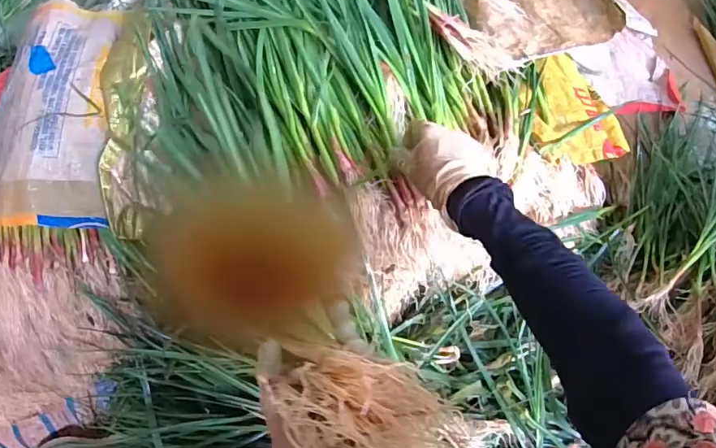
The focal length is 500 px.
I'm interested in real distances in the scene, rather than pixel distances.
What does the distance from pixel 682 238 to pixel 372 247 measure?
538mm

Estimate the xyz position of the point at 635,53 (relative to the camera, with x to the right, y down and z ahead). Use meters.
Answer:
(0.621, -0.404, 0.962)

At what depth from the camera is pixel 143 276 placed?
662 mm

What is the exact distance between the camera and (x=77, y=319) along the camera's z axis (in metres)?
0.57

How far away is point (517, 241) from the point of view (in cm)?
39.1

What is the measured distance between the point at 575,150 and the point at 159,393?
71.6 centimetres

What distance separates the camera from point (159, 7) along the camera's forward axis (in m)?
0.73

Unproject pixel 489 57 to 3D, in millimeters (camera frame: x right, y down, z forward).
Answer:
(176, -230, 640)

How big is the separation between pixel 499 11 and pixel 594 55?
0.40m

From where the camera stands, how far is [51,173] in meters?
0.58

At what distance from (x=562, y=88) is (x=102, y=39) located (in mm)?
754

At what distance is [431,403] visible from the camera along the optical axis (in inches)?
13.12

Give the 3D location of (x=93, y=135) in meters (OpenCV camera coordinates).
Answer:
(-0.381, -0.136, 0.645)

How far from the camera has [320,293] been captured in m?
0.61

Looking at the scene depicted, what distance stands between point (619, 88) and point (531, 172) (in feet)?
1.57

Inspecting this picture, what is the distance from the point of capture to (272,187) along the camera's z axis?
627mm

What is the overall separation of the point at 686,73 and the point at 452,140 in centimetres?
87.3

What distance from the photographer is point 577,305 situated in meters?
0.34
